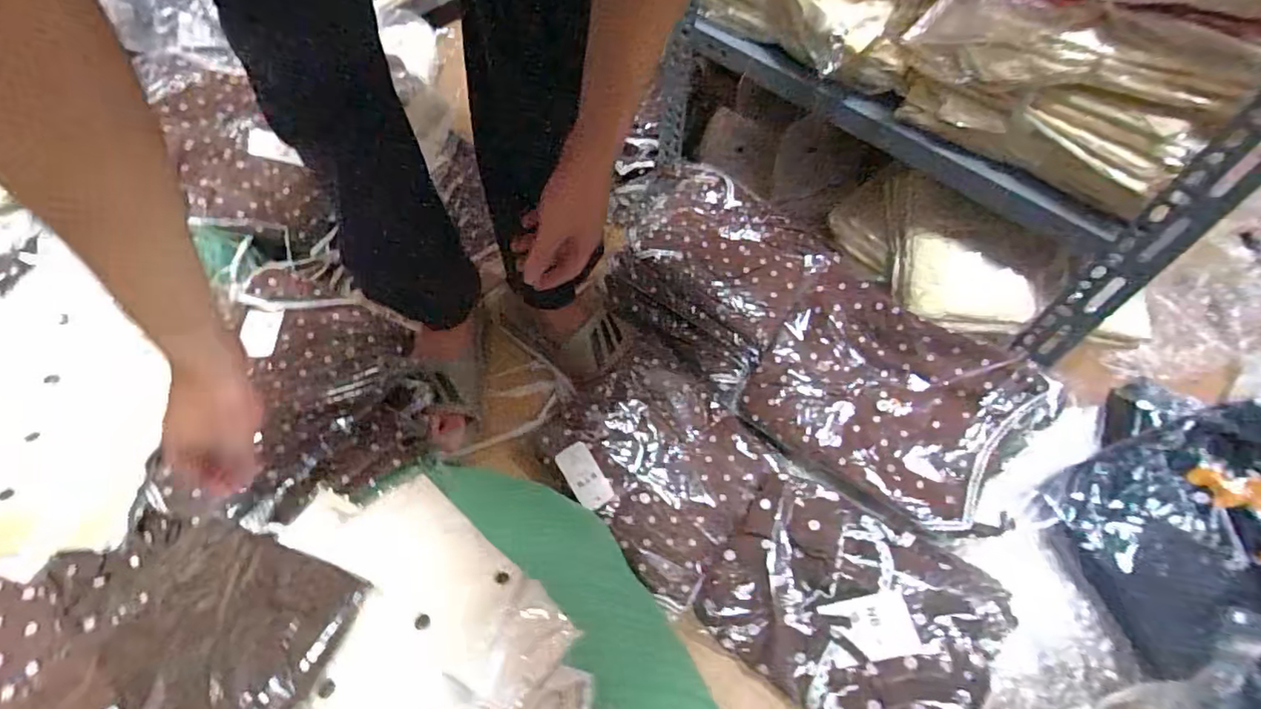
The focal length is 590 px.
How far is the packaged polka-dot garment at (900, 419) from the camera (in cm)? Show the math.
Opposite edges: (744, 391), (1002, 523)
Physical span ≈ 34.2 cm
Apparent span = sqrt((1002 - 744)^2 + (523 - 391)^2) = 290 px
Distance = focal length * physical span / apparent span = 590 * 34.2 / 290 = 69.6 cm
